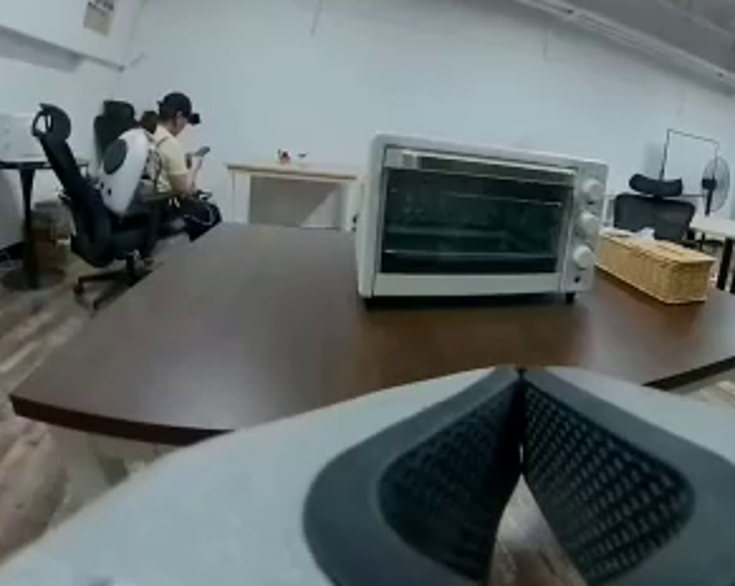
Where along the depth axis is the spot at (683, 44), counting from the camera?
~3.07 metres.
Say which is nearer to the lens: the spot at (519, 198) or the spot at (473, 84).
The spot at (519, 198).
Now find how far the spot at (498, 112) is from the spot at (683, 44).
~2.96 metres.
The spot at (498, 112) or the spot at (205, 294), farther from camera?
The spot at (498, 112).
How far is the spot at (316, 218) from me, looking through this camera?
~4.05 metres.
